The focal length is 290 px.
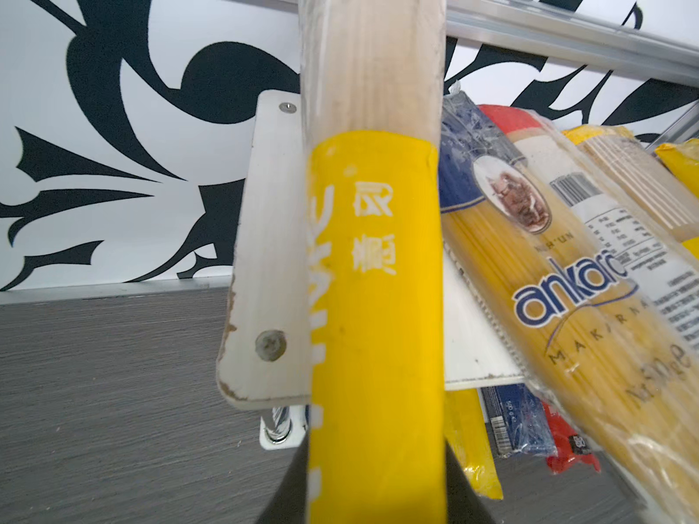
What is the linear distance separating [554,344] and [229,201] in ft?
1.314

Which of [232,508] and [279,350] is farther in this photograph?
[232,508]

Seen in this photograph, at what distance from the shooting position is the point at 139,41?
0.829ft

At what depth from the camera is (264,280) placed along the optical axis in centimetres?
14.0

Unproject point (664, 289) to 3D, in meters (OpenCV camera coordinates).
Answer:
(0.166, 0.014, 0.141)

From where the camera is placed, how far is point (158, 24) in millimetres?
245

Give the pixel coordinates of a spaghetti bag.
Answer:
[372,272]

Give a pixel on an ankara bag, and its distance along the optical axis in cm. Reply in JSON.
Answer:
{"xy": [567, 291], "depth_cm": 13.2}

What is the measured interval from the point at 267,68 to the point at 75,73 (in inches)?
6.27

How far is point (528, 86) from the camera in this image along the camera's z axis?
339 millimetres

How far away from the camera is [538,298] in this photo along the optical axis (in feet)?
0.432

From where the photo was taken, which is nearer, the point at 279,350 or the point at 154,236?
the point at 279,350

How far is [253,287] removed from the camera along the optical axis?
13.7cm

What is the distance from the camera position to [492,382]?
142 mm

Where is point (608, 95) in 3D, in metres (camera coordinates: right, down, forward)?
(0.356, -0.214, 0.365)

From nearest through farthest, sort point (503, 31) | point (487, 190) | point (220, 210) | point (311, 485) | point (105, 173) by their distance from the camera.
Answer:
point (311, 485)
point (487, 190)
point (503, 31)
point (105, 173)
point (220, 210)

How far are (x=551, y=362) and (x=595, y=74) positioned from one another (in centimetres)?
40.3

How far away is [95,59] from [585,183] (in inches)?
15.44

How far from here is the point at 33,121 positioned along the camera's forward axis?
0.956 ft
